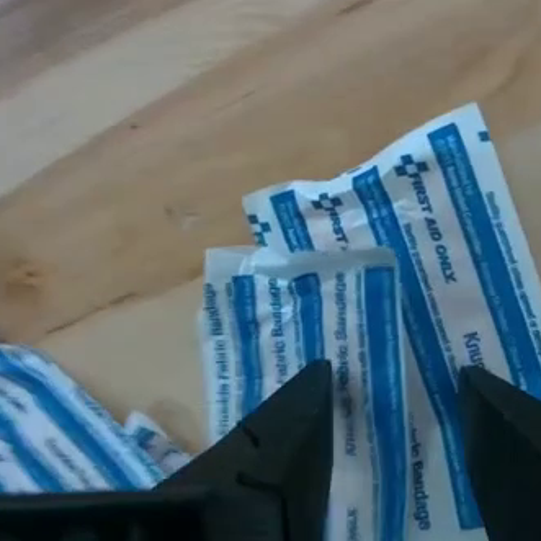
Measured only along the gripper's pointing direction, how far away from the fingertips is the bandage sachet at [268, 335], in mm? 13
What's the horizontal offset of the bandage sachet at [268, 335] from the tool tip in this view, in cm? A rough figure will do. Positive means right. -3
